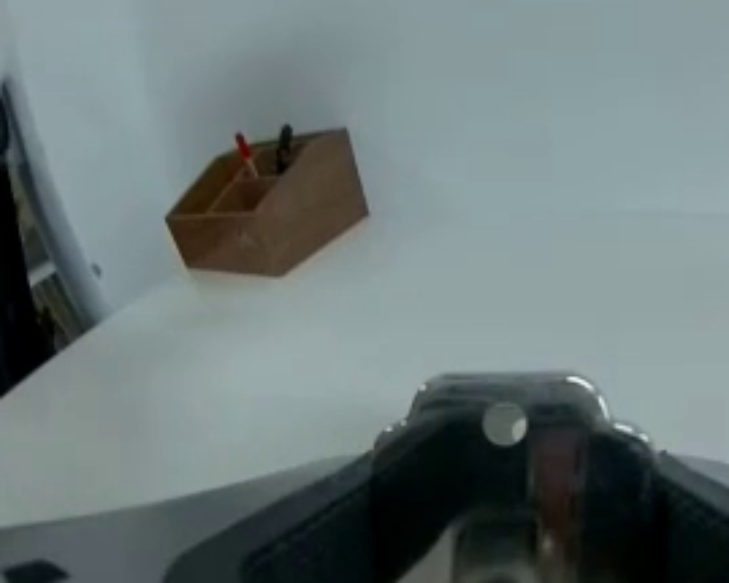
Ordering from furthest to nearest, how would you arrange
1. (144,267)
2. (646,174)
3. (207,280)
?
1. (144,267)
2. (207,280)
3. (646,174)

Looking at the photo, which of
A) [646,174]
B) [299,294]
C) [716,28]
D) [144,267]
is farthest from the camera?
[144,267]

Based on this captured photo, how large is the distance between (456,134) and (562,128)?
0.115 metres

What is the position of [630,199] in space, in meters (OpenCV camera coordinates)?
(0.249, -0.089, 0.327)

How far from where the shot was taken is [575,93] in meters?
0.310

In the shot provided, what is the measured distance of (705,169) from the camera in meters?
0.267

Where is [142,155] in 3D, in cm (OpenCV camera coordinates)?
(-43.0, -24.1, 76.5)

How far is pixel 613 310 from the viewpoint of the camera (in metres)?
0.253

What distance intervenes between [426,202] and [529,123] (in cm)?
15.9

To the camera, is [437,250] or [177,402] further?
[437,250]

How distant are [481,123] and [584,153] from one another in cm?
11.0

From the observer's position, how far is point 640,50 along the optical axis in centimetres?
25.5

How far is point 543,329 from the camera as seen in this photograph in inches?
10.60

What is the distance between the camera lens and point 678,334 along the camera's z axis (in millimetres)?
213

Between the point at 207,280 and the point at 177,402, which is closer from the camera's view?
the point at 177,402

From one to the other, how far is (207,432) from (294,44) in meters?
0.432

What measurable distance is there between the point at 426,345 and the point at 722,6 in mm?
366

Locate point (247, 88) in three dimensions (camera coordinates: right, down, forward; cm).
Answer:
(-17.5, -27.5, 55.7)

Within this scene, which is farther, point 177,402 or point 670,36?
point 177,402

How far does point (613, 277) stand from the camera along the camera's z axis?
27.9cm

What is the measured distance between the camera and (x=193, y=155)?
2.348ft

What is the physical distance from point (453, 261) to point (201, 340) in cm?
25.2

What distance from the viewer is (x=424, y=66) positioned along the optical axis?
0.390 meters
